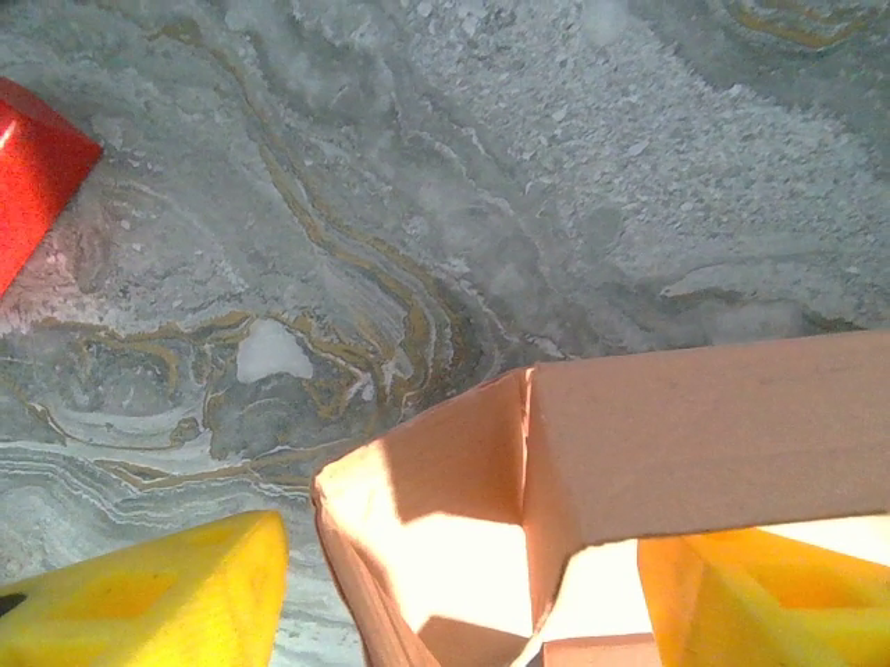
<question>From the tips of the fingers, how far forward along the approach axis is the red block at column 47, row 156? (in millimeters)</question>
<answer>70 millimeters</answer>
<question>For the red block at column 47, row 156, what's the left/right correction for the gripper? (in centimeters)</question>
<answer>10.2 centimeters to the left</answer>
